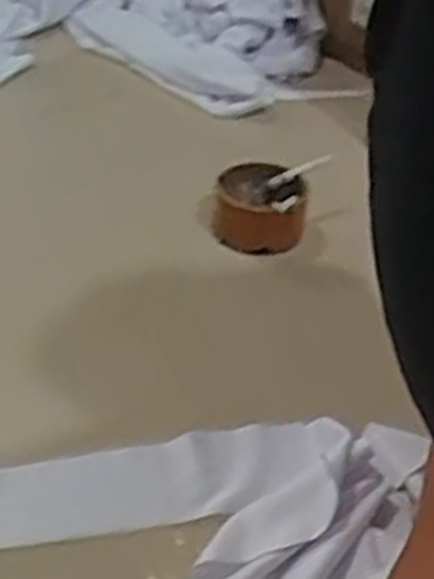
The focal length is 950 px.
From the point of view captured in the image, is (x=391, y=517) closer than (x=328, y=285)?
Yes

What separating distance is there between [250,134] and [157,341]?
537 mm

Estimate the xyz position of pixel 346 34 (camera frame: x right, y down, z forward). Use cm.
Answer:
(15.0, -29.8, 113.7)

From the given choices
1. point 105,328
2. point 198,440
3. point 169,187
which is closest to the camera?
point 198,440

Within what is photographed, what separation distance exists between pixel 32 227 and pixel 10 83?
214 mm

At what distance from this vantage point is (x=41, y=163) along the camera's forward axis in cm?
118.4

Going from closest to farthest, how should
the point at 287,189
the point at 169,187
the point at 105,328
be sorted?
1. the point at 105,328
2. the point at 287,189
3. the point at 169,187

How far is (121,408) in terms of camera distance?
802mm

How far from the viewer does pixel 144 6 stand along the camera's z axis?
1.20 m

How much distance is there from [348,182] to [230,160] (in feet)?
1.43

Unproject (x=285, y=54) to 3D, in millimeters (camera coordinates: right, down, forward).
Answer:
(80, -278, 1147)

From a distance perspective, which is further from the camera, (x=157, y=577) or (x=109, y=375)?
(x=109, y=375)

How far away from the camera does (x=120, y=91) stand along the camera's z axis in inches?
46.19

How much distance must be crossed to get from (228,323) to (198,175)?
490mm

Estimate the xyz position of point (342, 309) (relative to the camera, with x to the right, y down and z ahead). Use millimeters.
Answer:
(111, 18, 864)

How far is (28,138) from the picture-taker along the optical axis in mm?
1153

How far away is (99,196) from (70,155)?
7.0 cm

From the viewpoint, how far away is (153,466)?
0.64 metres

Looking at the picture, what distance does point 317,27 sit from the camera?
3.851 feet

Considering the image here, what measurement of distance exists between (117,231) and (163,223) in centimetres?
6.6

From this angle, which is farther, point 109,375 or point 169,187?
point 169,187

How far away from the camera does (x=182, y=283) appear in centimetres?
81.3

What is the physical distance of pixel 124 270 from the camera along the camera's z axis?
4.267 feet
